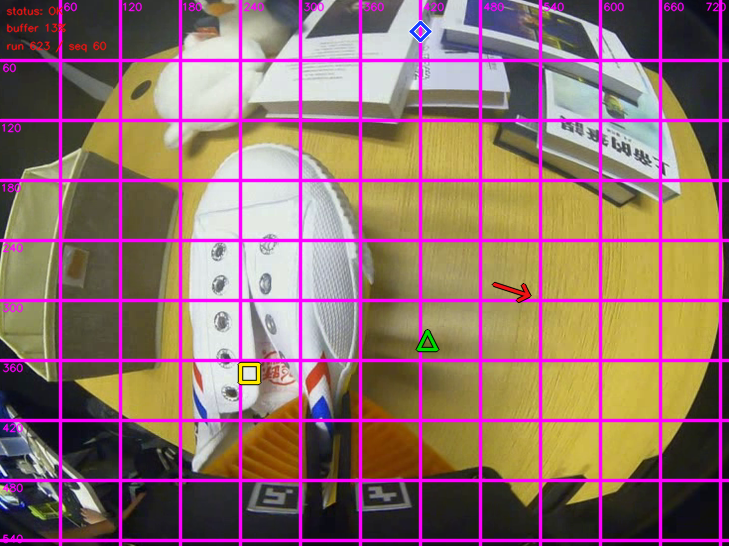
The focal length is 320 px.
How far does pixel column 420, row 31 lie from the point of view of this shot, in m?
Somewhere near 0.259 m.
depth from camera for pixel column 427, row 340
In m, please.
Roughly 0.303 m from the viewpoint.
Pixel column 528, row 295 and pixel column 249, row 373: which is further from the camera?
Pixel column 528, row 295 is farther.
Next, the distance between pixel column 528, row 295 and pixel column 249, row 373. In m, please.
Approximately 0.265 m.
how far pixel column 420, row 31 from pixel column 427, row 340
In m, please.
roughly 0.382 m
